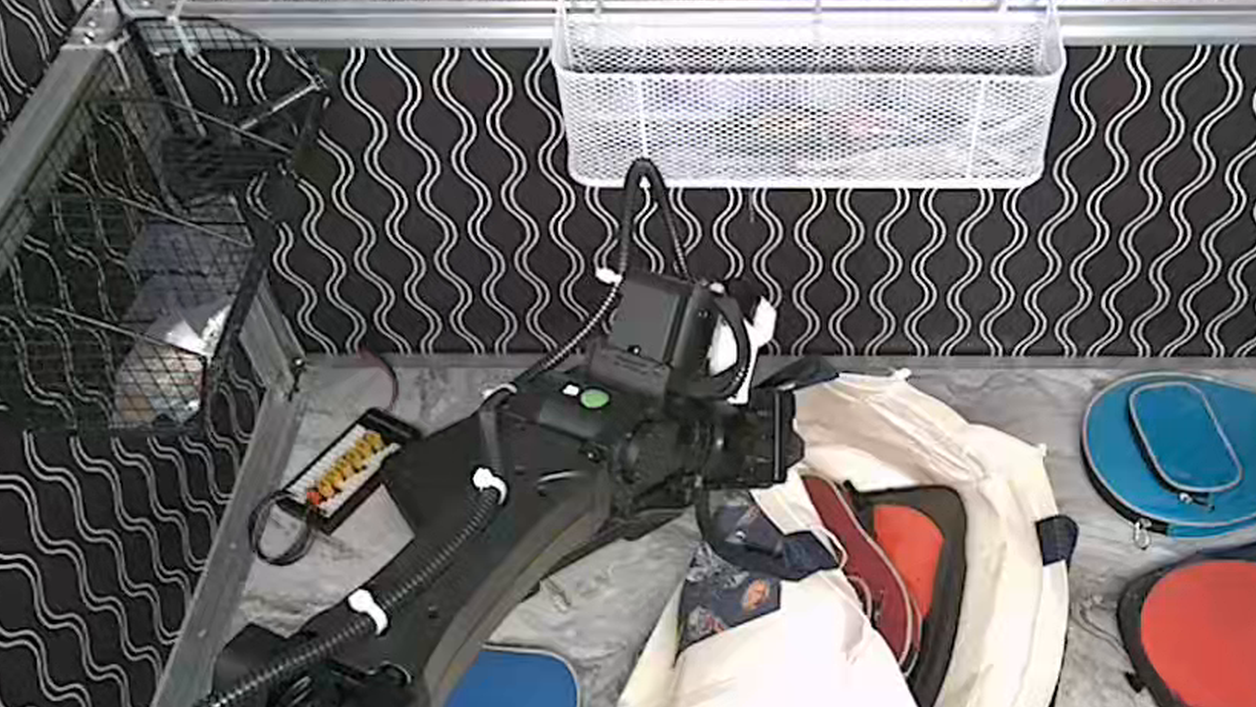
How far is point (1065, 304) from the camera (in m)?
1.22
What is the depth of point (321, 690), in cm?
51.0
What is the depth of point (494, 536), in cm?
55.8
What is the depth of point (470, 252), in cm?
116.5
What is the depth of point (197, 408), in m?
0.78
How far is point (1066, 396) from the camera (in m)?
1.21
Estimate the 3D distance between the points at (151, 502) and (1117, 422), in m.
0.91
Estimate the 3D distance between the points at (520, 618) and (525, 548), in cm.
48.0
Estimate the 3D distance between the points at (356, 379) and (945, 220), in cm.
63.9
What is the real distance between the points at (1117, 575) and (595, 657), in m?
0.48
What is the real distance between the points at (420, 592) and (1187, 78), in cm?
83.4
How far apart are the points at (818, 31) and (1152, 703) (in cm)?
63.1
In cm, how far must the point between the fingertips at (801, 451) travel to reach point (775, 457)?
11.2
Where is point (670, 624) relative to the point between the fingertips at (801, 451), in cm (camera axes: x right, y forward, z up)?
-10.6, 7.5, -14.2
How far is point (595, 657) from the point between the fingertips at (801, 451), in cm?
28.3
